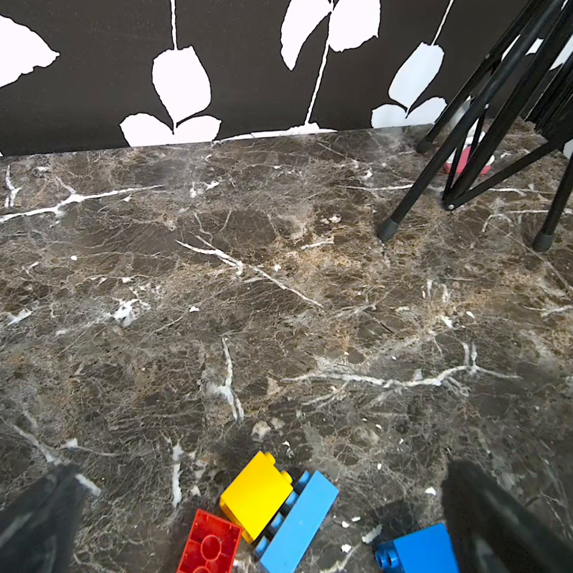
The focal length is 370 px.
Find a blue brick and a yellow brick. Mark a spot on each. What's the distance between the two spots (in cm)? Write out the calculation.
Blue brick: at (282, 546), depth ≈ 23.1 cm
Yellow brick: at (252, 500), depth ≈ 24.4 cm
Difference in the image plane ≈ 2.7 cm
Depth difference = 24.4 − 23.1 = 1.3 cm
Total distance = √(difference in the image plane² + depth difference²) = √(2.7² + 1.3²) = 3.0 cm
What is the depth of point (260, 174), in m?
0.498
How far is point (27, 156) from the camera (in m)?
0.467
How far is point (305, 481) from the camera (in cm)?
25.8
